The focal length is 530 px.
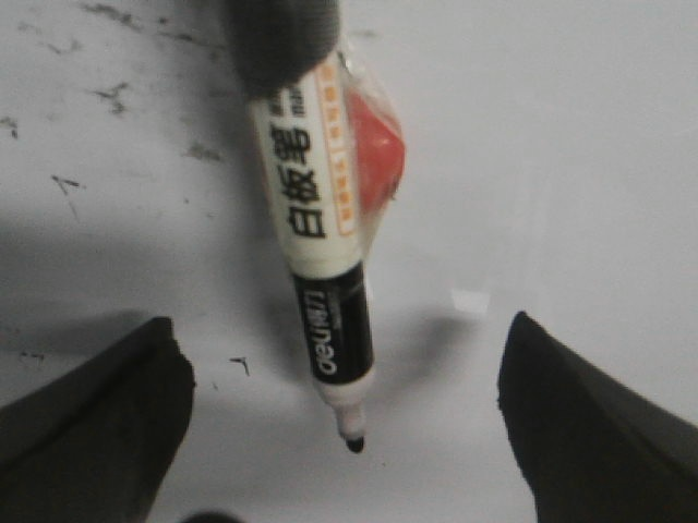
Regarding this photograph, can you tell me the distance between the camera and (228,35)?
0.263 feet

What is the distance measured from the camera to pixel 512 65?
0.110m

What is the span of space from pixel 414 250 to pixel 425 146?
1.08 inches

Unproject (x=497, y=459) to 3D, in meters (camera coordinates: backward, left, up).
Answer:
(-0.179, -0.049, -0.074)

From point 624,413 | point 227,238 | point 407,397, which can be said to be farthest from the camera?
point 407,397

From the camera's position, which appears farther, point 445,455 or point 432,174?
point 445,455

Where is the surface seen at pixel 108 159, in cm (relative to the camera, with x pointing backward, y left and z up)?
(-11.6, 5.2, 1.7)

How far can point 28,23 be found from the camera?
0.332 ft

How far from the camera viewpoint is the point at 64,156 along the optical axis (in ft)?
0.378

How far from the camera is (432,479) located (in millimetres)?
184

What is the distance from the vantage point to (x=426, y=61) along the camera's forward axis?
4.28 inches

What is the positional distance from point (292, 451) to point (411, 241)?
0.285 ft

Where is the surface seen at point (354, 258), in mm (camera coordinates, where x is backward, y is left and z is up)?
(-102, -1, -4)

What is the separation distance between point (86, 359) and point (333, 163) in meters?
0.100

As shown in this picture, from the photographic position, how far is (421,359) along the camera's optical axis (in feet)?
0.502

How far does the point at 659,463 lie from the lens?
0.216 feet

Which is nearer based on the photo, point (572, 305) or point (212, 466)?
point (572, 305)

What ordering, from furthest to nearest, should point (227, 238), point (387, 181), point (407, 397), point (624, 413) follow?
point (407, 397) → point (227, 238) → point (387, 181) → point (624, 413)

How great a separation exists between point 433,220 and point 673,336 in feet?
0.264

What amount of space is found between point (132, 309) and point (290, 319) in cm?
4.0

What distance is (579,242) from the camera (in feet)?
0.438

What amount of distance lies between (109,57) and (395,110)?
0.058 metres

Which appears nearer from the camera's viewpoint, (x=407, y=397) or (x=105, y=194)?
(x=105, y=194)
